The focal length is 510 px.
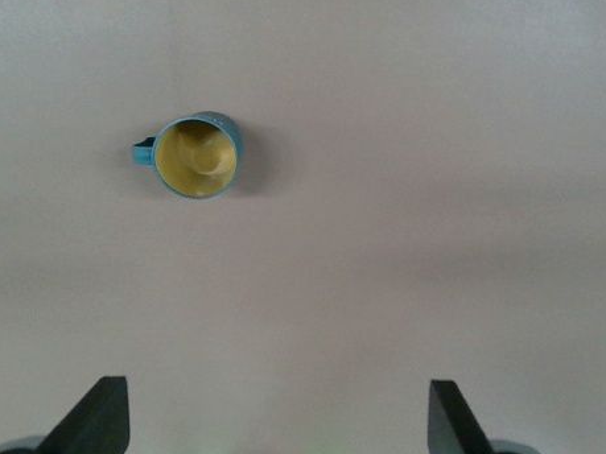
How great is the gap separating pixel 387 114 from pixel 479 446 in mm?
504

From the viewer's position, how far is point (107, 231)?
61.9 cm

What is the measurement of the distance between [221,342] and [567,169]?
1.585 feet

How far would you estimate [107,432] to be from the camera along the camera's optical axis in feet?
0.460

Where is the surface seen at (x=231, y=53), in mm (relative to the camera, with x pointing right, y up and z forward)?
(-79, 192, 558)

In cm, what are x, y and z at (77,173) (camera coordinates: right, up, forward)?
(-26.2, 6.3, 59.6)

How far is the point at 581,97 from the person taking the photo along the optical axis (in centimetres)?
58.0

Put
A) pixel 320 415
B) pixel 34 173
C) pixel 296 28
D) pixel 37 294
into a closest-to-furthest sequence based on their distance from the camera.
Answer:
pixel 296 28, pixel 34 173, pixel 37 294, pixel 320 415

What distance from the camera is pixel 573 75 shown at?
573mm

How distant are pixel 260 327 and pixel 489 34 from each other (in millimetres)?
447

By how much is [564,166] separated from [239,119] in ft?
1.291

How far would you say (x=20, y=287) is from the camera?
0.638m

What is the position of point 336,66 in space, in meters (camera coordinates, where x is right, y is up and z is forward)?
(0.037, 0.180, 0.565)

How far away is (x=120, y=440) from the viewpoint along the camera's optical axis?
0.151 meters

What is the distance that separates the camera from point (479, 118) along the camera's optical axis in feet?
1.922

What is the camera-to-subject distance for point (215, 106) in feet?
1.891

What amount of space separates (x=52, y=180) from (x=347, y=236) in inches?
13.95

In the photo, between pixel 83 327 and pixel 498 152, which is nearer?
pixel 498 152

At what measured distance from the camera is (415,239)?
631 millimetres

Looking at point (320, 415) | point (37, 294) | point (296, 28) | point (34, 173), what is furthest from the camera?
point (320, 415)

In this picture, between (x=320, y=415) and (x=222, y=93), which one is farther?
(x=320, y=415)

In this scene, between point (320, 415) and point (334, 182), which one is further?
point (320, 415)

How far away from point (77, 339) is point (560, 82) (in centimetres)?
67.0
